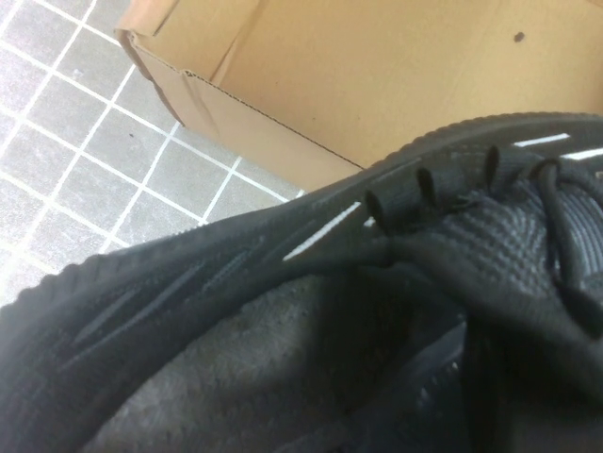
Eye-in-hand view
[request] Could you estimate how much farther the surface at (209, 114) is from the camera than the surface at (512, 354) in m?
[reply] Depth difference is 0.216 m.
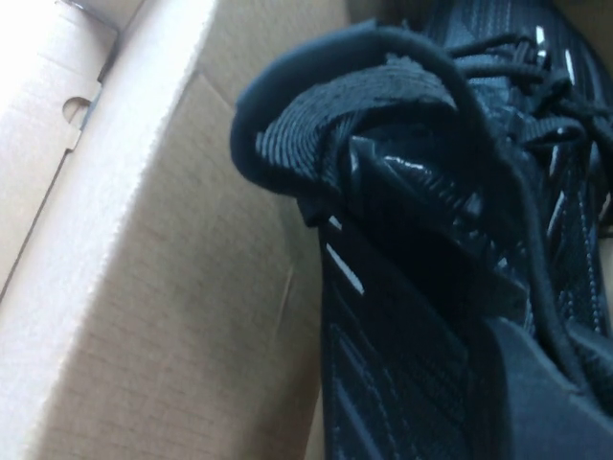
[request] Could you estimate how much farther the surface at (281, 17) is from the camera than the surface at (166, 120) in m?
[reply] Depth difference is 0.046 m.
